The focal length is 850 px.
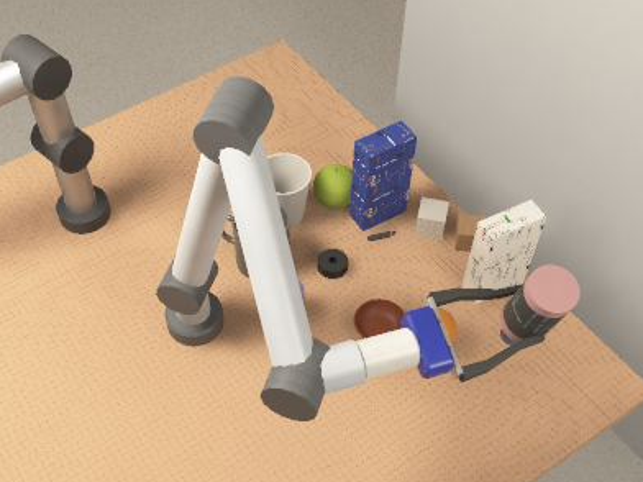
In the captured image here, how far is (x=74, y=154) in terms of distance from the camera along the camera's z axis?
1.278 m

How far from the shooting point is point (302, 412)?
3.046 ft

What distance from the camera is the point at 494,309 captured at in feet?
4.350

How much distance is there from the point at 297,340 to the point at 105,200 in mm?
616

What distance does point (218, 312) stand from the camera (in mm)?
1271

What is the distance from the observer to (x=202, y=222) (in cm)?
104.5

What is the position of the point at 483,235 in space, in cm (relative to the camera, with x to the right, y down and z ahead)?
(23.0, -0.8, 122.3)

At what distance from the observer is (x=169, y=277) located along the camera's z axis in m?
1.178

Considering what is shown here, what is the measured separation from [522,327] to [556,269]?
8.0 centimetres

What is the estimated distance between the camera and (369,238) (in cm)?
139.9

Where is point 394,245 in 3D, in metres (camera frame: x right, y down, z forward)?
(0.119, 0.007, 1.402)

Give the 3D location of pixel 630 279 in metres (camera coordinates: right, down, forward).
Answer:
(0.606, 0.077, 1.697)

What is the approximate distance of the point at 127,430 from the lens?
118.4 cm

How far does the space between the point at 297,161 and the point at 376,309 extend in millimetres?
277

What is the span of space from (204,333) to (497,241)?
44.6 centimetres

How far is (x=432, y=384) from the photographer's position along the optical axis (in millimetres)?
1241
